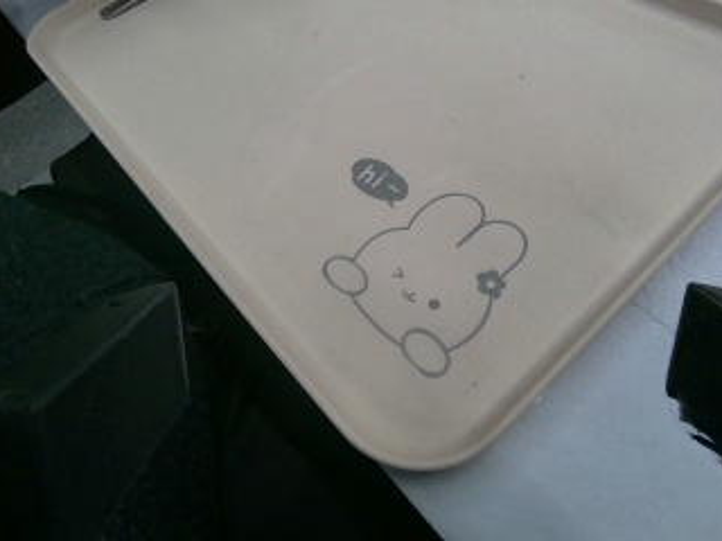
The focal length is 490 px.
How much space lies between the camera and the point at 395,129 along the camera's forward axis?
0.788 feet

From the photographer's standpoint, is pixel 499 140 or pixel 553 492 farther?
pixel 499 140

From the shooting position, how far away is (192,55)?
29.9 centimetres

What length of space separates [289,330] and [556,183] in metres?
0.129

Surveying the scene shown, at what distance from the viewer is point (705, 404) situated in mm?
84

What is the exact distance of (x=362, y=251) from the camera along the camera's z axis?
209 mm

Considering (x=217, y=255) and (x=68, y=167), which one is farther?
(x=68, y=167)

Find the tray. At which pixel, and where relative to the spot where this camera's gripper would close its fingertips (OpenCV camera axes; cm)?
(242,136), offset (-7.4, -7.6, 14.5)

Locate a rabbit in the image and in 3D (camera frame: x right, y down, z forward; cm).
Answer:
(423, 280), at (2.5, 0.4, 19.7)

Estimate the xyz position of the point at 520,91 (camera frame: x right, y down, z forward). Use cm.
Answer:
(7.9, -8.9, 23.9)

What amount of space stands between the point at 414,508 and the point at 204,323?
0.122 metres

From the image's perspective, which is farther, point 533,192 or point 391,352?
point 533,192

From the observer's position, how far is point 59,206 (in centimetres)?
35.1

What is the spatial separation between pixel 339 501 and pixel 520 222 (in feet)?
0.428

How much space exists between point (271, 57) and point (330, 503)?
0.238m

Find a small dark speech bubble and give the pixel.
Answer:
[377, 179]

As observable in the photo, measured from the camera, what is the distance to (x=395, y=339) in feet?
0.614

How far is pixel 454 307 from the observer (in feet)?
0.621

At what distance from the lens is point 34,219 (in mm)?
259

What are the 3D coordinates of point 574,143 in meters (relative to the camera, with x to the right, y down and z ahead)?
(0.097, -0.058, 0.218)
